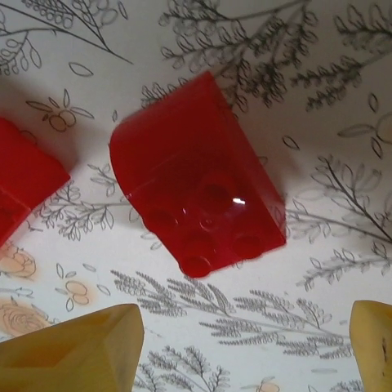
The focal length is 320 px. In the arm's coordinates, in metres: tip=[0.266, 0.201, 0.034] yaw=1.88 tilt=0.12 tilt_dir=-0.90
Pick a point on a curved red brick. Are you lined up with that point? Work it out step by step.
Curved red brick: at (198, 175)
Where the gripper would land: (252, 263)
Error right in the image ~ -0.011 m
Error up in the image ~ 0.044 m
Image right, in the arm's axes = (cos(yaw), sin(yaw)) = (cos(1.88), sin(1.88)) = (-0.304, 0.953)
Image up, in the arm's axes = (-sin(yaw), cos(yaw)) = (-0.953, -0.304)
Move = error right * image right + error up * image up = -0.011 * (-0.304, 0.953) + 0.044 * (-0.953, -0.304) = (-0.039, -0.024) m
New position = tip + move = (0.266, 0.201) + (-0.039, -0.024) = (0.227, 0.177) m
Length of the move = sqrt((-0.039)**2 + (-0.024)**2) = 0.046 m
Lined up (within 0.02 m)? 0.046 >= 0.02, so no
